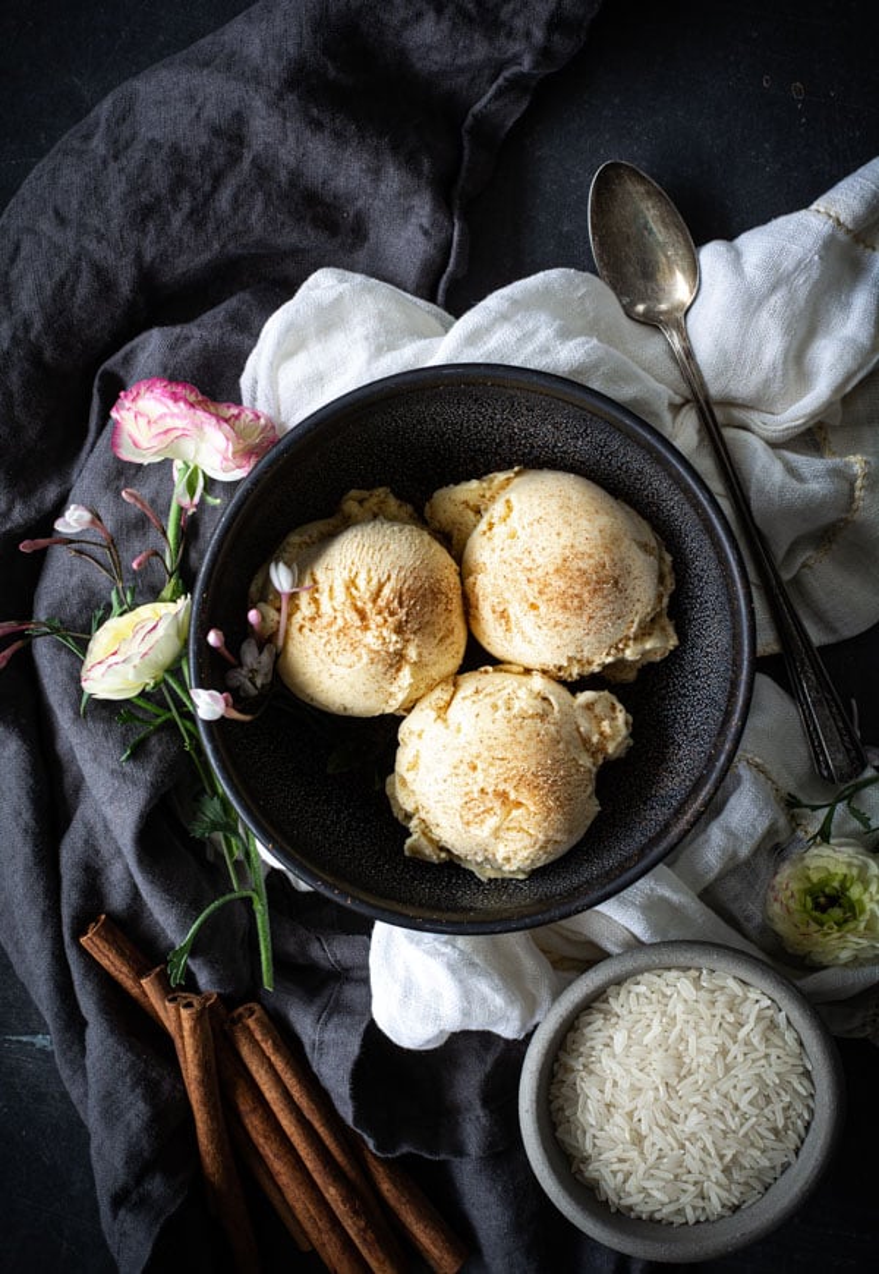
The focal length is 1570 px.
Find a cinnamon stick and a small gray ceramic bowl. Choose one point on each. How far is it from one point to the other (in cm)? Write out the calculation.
Cinnamon stick: pixel (284, 1158), depth ≈ 50.3 cm
Small gray ceramic bowl: pixel (662, 1232), depth ≈ 46.0 cm
Gap in the image plane ≈ 11.6 cm
Depth gap = 50.3 - 46.0 = 4.3 cm
Straight-line distance = √(gap in the image plane² + depth gap²) = √(11.6² + 4.3²) = 12.4 cm
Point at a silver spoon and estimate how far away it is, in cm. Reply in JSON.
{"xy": [664, 301], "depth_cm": 48.8}
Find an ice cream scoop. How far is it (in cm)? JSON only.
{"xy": [557, 572], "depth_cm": 41.1}
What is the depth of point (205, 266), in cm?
50.7
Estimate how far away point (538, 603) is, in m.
0.414
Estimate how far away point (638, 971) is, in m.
0.462
